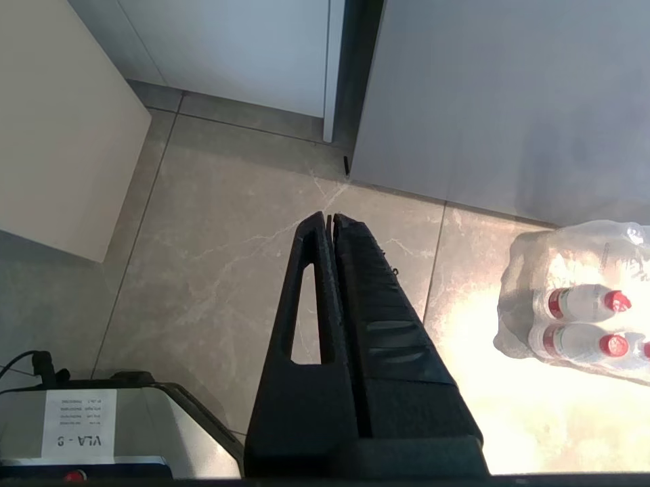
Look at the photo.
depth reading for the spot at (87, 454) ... 563 mm
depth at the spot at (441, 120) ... 544 mm
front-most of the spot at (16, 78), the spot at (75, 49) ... The spot at (16, 78)
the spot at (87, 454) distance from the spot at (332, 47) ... 635 mm
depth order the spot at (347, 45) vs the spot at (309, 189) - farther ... The spot at (309, 189)
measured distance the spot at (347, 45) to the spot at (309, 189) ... 276 mm
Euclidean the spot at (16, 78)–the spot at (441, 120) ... 492 mm
